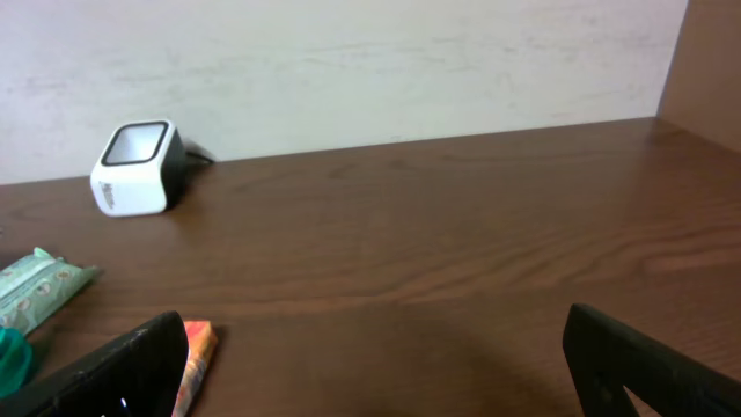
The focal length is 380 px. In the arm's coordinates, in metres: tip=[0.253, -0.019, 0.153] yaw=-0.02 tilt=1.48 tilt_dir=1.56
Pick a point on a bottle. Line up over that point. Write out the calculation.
Bottle: pixel (21, 351)
Where the gripper would land: below the picture
Error right in the picture ≈ -0.283 m
Error up in the picture ≈ 0.126 m
Picture right, in the arm's axes = (cos(yaw), sin(yaw)) = (cos(-0.02), sin(-0.02)) = (1.000, -0.020)
Picture up, in the arm's axes = (-sin(yaw), cos(yaw)) = (0.020, 1.000)
Move = error right × picture right + error up × picture up = -0.283 × (1.000, -0.020) + 0.126 × (0.020, 1.000) = (-0.280, 0.132) m
New position = tip + move = (0.253, -0.019) + (-0.280, 0.132) = (-0.027, 0.113) m
Length of the move = √((-0.280)² + 0.132²) = 0.310 m
Lined up to begin with (within 0.02 m)? 0.310 ≥ 0.02, so no
